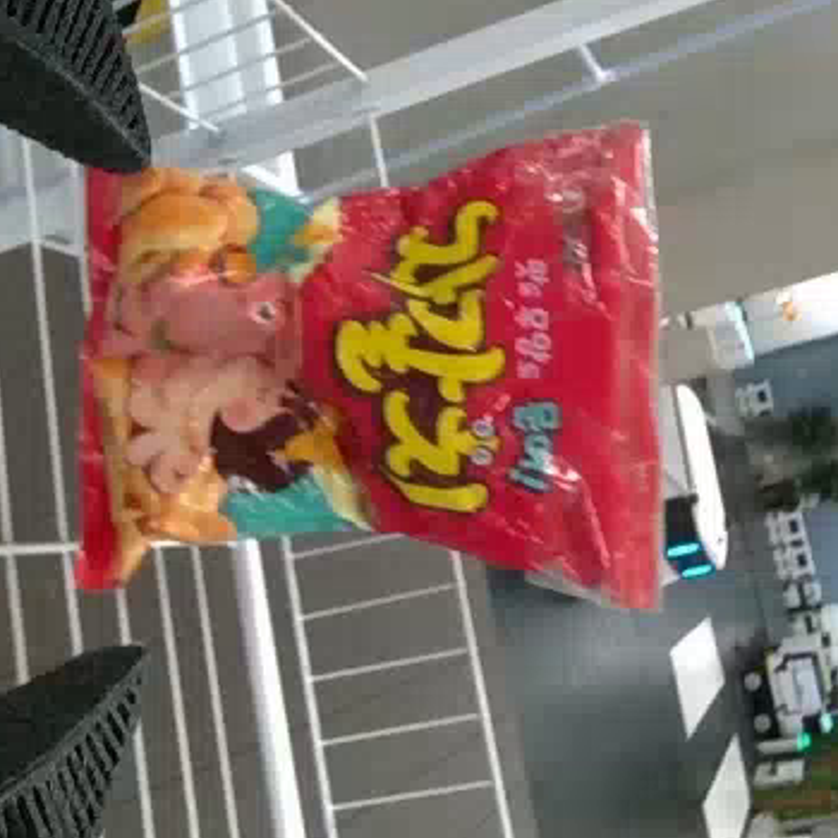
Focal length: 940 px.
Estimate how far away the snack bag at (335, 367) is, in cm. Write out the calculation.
True size ≈ 20.0 cm
Edges: (84, 367), (654, 367)
Apparent size = 654 − 84 = 570 px
Depth = focal length × true size / apparent size = 940 × 20.0 / 570 = 33.0 cm
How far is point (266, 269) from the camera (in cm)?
32.5
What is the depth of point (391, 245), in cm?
34.1
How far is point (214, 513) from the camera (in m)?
0.328
